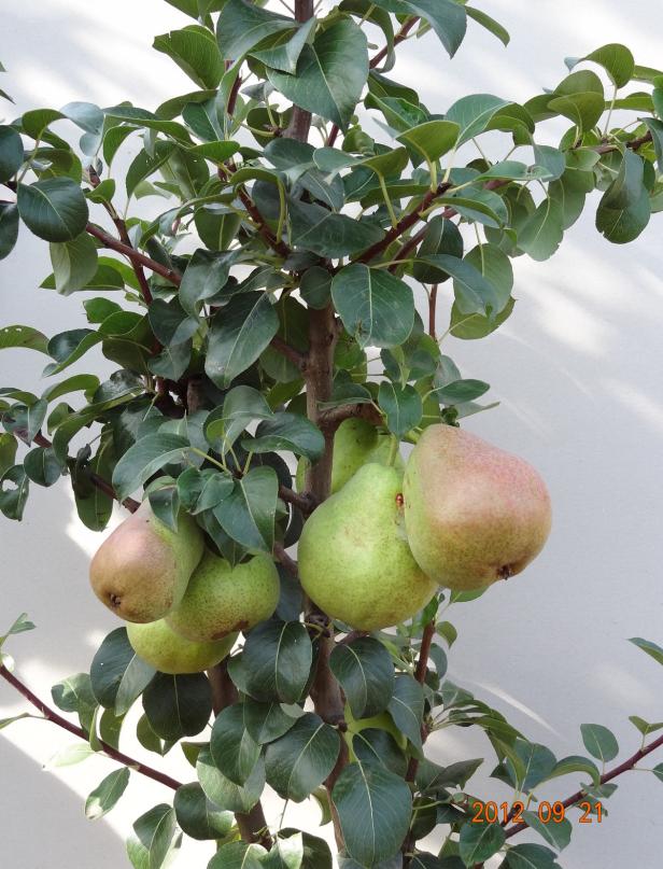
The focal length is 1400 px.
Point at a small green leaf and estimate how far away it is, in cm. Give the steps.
Location: (301, 758)
Edge pixels: (278, 793), (324, 723)
Size in the image = √((324 − 278)² + (793 − 723)²) = 84 px
True size ≈ 5.3 cm
Depth = focal length × true size / size in the image = 1400 × 5.3 / 84 = 88.3 cm
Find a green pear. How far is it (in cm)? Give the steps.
Location: (471, 508)
Edge pixels: (424, 431), (512, 575)
Size in the image = √((512 − 424)² + (575 − 431)²) = 169 px
True size ≈ 9.2 cm
Depth = focal length × true size / size in the image = 1400 × 9.2 / 169 = 76.2 cm
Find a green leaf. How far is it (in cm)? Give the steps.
Location: (328, 73)
Edge pixels: (305, 108), (360, 28)
Size in the image = √((360 − 305)² + (108 − 28)²) = 97 px
True size ≈ 5.2 cm
Depth = focal length × true size / size in the image = 1400 × 5.2 / 97 = 75.1 cm
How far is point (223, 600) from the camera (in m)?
0.816
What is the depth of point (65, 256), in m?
0.877
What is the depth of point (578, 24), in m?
1.296
